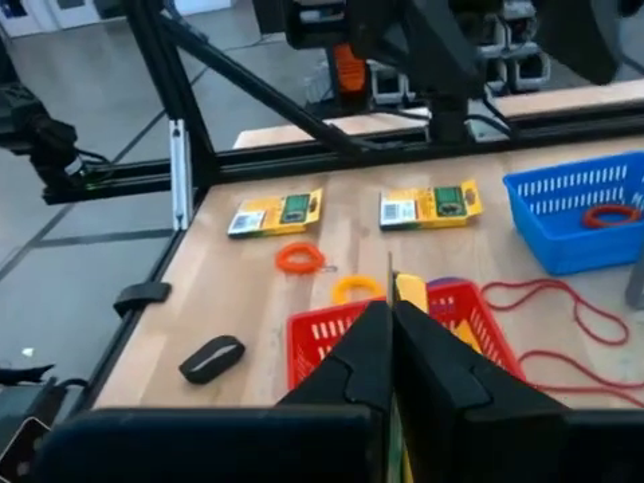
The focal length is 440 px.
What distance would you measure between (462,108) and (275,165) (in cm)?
27.5

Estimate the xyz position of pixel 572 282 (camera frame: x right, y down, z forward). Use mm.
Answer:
(233, 38, 389)

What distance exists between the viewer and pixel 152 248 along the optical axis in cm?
203.9

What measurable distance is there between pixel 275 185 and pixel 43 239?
215.3 centimetres

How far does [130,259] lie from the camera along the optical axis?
78.80 inches

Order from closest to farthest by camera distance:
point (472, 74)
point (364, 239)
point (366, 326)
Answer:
1. point (366, 326)
2. point (472, 74)
3. point (364, 239)

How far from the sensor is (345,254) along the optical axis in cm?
48.4

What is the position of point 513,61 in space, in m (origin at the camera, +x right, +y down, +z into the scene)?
(0.920, -0.867, 2.027)

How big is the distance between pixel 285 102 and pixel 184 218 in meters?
0.204

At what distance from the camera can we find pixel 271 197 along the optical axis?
1.948 ft

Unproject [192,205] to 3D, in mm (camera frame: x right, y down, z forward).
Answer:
(-177, -49, 606)

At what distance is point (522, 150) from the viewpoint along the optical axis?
1.904 ft

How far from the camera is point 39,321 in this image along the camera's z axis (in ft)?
5.828

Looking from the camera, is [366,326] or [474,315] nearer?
[366,326]

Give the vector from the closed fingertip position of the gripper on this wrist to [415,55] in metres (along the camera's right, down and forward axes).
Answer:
(0.022, -0.095, 0.068)

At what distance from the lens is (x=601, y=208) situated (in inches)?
17.66

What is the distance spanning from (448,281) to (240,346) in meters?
0.207

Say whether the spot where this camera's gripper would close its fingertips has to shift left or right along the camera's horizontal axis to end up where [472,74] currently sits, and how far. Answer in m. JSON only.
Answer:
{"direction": "right", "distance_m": 0.037}

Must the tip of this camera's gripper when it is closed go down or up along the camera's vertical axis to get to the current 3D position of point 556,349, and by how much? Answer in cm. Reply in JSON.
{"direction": "down", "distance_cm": 6.9}

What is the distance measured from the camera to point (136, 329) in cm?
45.4

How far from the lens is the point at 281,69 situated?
3447mm

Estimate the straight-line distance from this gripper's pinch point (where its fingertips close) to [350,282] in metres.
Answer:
0.336

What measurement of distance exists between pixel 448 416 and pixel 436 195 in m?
0.485

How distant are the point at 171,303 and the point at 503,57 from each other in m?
2.049

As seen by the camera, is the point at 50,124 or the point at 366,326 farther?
the point at 50,124

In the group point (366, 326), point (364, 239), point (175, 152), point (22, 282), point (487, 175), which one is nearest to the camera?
point (366, 326)

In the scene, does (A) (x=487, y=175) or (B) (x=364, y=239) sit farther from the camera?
(A) (x=487, y=175)
